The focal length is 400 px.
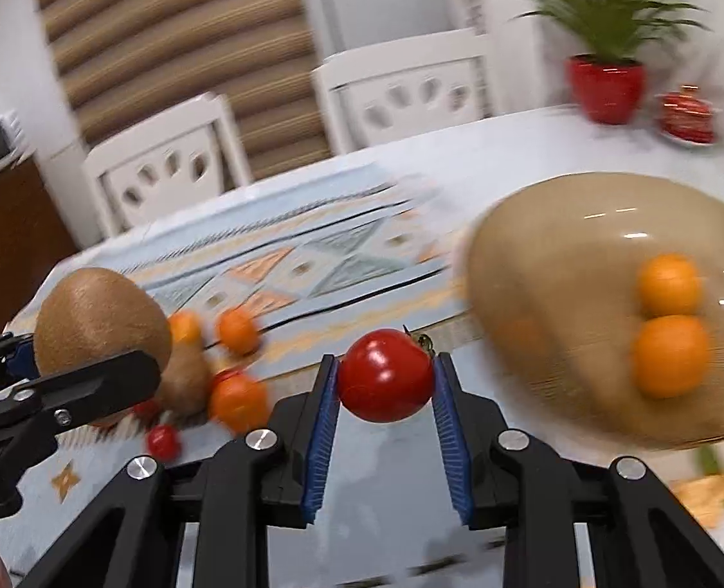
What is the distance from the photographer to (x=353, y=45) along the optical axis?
3.378 ft

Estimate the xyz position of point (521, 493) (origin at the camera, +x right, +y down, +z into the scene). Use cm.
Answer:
(3.0, 3.9, 6.6)

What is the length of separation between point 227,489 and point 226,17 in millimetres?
1937

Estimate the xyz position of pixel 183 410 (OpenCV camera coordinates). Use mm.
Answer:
(-137, 91, 275)

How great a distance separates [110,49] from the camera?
133.1 cm

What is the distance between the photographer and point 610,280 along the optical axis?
295mm

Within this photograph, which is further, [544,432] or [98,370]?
[544,432]

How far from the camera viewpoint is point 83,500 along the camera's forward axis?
23.9 cm

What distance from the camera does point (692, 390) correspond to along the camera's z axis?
19.5 cm

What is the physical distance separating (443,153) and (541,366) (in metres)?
0.421

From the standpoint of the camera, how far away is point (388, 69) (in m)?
0.685

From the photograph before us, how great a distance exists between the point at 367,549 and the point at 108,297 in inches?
7.16

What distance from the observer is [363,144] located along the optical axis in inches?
29.27

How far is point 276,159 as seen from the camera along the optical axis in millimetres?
1867

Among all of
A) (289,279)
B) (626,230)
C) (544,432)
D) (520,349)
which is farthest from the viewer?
(289,279)

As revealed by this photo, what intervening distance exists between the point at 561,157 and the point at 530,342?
1.178ft

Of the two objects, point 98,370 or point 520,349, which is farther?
point 520,349

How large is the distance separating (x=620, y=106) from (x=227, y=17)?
166.3 centimetres

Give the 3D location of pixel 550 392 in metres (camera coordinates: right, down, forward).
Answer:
(0.122, 0.066, 0.233)

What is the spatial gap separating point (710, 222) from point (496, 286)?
8.45 inches

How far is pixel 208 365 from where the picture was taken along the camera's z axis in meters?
0.299

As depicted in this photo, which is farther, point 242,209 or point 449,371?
point 242,209

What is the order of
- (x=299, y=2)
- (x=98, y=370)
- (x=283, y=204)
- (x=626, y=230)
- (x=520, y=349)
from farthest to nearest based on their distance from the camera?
(x=299, y=2)
(x=283, y=204)
(x=626, y=230)
(x=520, y=349)
(x=98, y=370)
